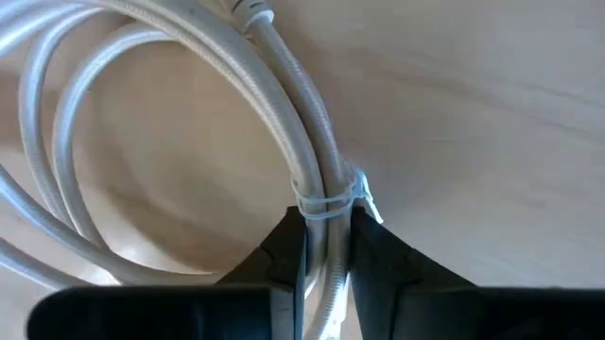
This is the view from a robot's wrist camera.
Input: In terms of distance from the camera, does the point at (365, 260) exceed the point at (95, 104)? True or false?
Output: false
Input: In terms of distance from the camera, does the point at (122, 201) exceed the point at (249, 128)? True or false?
Output: true
Input: In terms of distance from the camera, does the point at (72, 243) exceed the point at (545, 156)? True or false?
Output: true
Input: I need to know: is the point at (174, 110) over 20 centimetres from the camera? True or false?
Output: false
Input: What is the direct line distance between the point at (72, 243) and the point at (365, 260)? Round it. Don't use digits.
Output: thirteen centimetres
Input: The point at (95, 104) to the point at (174, 110), how far? Round it. Don't use digits.
Output: four centimetres
